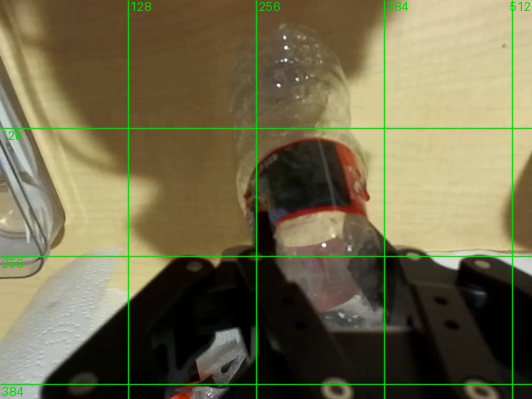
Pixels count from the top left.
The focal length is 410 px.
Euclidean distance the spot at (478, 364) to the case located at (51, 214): 12 inches
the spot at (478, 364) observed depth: 3 inches
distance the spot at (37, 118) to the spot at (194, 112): 5 inches
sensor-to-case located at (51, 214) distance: 12 inches
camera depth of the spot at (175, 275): 4 inches
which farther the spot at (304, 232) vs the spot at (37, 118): The spot at (37, 118)
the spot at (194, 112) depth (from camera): 11 inches
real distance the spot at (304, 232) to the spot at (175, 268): 2 inches
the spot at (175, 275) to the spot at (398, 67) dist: 8 inches
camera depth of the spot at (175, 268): 5 inches
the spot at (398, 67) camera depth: 10 inches
